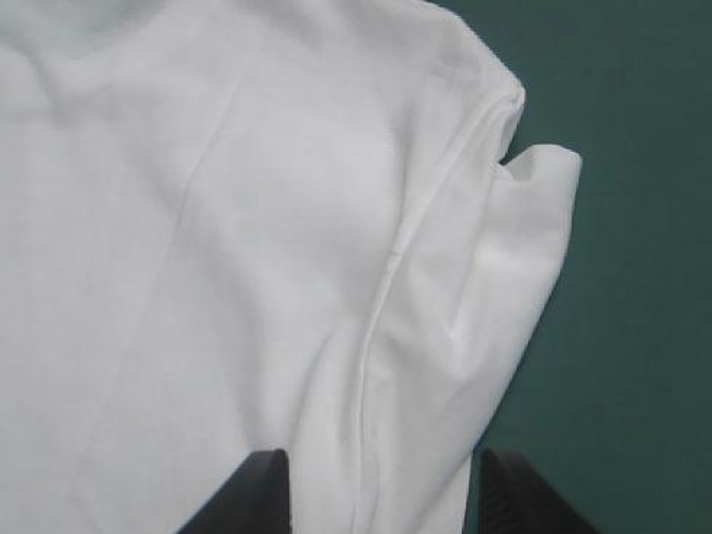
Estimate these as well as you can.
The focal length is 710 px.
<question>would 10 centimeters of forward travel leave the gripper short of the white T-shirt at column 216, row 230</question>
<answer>yes</answer>
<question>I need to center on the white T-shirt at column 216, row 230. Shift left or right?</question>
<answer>left</answer>
